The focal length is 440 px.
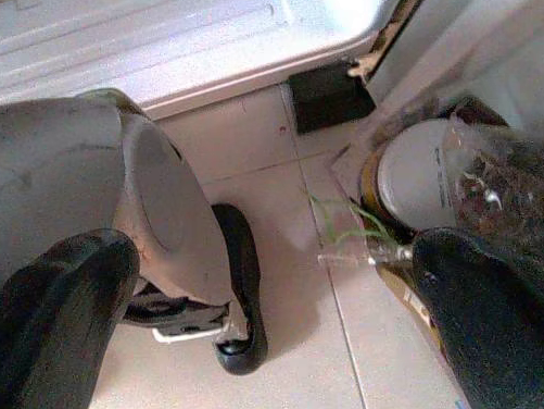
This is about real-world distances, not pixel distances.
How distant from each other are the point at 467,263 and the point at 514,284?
11 millimetres

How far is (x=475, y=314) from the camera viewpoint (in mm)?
81

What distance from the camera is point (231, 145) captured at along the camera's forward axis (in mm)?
575

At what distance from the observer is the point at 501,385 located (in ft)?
0.246

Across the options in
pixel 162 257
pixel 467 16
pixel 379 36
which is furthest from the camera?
pixel 379 36

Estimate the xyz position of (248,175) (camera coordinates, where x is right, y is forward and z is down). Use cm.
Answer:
(-3.2, 57.8, -3.8)

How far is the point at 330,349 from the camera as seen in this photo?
1.833ft

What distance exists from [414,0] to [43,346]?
0.350 meters

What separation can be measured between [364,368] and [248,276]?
188 millimetres

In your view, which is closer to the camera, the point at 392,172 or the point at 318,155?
the point at 392,172

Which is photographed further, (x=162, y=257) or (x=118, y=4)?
(x=118, y=4)

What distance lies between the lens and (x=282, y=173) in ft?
1.889

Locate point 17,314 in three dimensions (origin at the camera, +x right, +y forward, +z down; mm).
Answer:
(-37, 63, 16)

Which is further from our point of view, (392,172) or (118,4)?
(118,4)

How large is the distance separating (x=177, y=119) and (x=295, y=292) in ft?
0.890

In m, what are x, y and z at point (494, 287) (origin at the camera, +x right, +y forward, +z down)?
(0.037, 0.075, 0.014)

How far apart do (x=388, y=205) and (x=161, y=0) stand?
0.303 meters

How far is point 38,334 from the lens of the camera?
61 mm

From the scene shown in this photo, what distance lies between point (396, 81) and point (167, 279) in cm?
30.7

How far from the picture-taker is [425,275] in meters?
0.101

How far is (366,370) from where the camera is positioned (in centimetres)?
55.4

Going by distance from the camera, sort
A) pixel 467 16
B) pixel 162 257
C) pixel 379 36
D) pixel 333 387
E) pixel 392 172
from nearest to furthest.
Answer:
pixel 162 257, pixel 467 16, pixel 392 172, pixel 379 36, pixel 333 387

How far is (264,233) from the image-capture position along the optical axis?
1.891ft
